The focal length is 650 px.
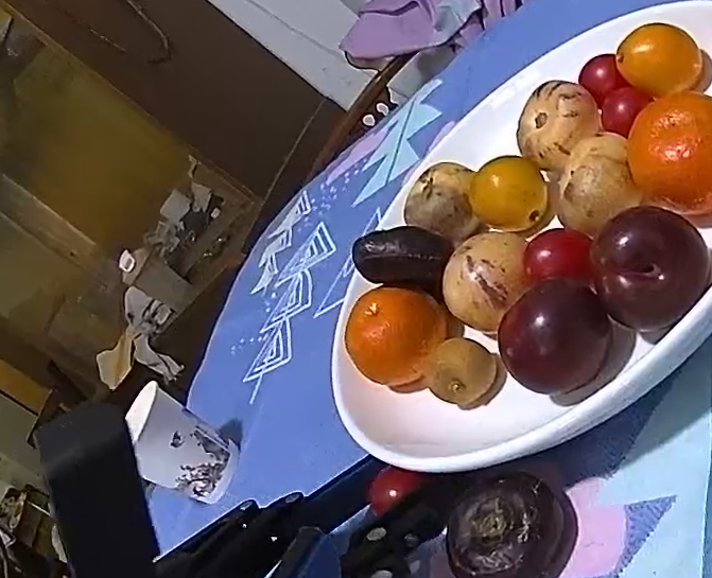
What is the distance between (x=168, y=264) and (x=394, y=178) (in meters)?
1.26

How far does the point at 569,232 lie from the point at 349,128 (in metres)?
1.07

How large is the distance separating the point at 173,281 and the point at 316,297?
1.06 metres

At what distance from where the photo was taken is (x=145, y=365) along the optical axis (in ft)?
5.31

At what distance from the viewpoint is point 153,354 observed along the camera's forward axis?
5.213 feet

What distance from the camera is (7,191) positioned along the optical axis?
1.60 m

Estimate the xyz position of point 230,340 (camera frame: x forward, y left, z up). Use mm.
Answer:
(671, 131, -51)

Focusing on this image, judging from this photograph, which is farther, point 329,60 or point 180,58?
point 329,60

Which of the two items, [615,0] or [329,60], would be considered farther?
[329,60]

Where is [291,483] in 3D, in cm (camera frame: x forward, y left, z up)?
(38.7, 4.3, -11.6)

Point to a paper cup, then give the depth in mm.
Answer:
(179, 440), 458 mm

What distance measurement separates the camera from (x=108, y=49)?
1.22 metres

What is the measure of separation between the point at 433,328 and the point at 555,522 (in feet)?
0.39

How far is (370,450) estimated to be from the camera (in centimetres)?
25.4

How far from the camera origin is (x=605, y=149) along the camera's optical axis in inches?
9.29

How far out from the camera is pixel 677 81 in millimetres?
256

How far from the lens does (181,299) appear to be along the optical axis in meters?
1.50

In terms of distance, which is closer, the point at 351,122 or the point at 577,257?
the point at 577,257
